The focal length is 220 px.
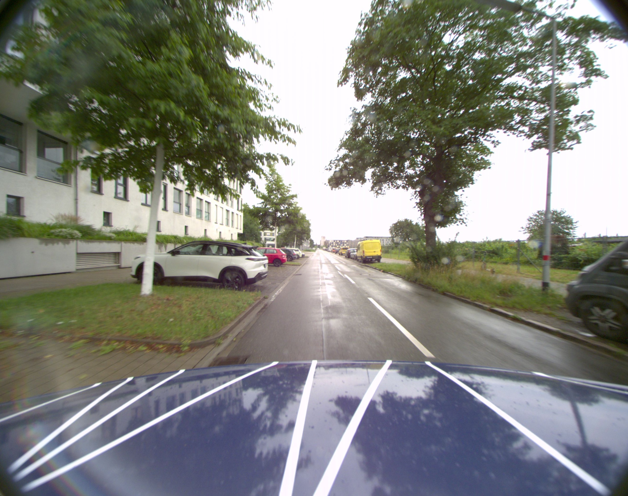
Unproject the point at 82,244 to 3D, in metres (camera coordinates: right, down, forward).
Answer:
(-9.78, -0.23, 9.28)

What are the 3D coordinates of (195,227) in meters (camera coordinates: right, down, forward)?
(-12.55, -2.40, 23.07)

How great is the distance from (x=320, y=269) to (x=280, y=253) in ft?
14.0

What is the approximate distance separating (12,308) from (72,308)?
41.6 inches

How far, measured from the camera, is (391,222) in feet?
240

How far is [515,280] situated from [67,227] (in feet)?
60.4

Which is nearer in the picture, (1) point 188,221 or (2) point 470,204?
(2) point 470,204

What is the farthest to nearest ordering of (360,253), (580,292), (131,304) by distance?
1. (360,253)
2. (131,304)
3. (580,292)

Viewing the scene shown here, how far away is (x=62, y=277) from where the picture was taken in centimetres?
864

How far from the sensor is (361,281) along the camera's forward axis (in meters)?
10.3

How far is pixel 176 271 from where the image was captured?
7197 mm

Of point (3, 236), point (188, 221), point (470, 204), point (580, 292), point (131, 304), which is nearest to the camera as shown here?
point (580, 292)

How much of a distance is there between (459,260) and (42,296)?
14.7 m

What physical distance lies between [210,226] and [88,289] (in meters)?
20.7

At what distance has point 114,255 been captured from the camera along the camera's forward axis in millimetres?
10957

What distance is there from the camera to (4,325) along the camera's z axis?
3743 millimetres

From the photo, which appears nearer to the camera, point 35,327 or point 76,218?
point 35,327

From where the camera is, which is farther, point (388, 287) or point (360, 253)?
point (360, 253)

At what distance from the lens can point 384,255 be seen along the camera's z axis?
32903 millimetres

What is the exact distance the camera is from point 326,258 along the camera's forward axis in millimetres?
28606

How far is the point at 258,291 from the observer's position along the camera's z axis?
8285mm

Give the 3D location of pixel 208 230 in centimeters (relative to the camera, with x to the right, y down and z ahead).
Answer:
(-1253, -236, 2579)

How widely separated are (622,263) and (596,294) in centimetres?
69
